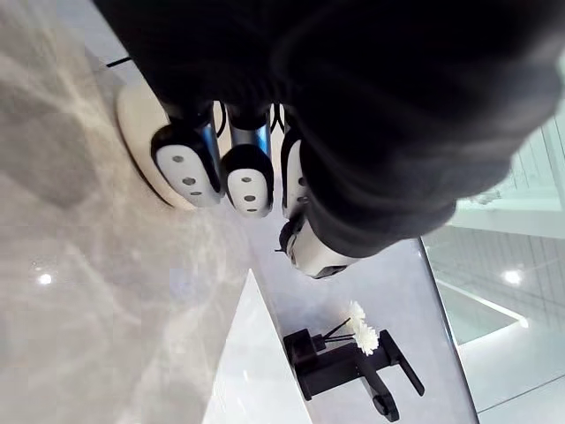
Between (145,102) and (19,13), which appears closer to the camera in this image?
(19,13)

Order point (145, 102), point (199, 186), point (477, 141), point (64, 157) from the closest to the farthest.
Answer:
point (477, 141), point (64, 157), point (199, 186), point (145, 102)

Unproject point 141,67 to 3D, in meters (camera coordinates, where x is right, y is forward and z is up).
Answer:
(-0.034, 0.061, 0.036)

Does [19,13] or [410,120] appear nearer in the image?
[410,120]

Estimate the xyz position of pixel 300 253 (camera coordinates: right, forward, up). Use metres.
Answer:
(0.004, 0.096, -0.011)

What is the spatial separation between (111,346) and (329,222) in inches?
2.67

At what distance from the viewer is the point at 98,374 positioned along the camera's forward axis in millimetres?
65

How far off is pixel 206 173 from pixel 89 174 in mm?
38

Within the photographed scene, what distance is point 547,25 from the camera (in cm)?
3.4

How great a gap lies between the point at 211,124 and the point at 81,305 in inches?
2.63

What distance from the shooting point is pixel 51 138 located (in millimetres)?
78

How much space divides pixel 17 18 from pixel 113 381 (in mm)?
116

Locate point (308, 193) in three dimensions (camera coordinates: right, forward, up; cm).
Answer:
(0.5, 7.1, 0.8)

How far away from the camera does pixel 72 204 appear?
0.254 feet

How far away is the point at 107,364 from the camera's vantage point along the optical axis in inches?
2.71

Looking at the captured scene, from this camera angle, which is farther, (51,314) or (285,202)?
(285,202)

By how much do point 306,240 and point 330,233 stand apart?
18 millimetres

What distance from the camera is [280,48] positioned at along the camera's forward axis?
0.049 m

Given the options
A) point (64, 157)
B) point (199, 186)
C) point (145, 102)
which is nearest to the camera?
point (64, 157)

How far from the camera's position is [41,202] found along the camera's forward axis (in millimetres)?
66

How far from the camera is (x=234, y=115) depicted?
3.62 inches

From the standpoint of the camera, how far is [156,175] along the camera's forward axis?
0.453 feet

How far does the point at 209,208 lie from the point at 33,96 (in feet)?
0.612
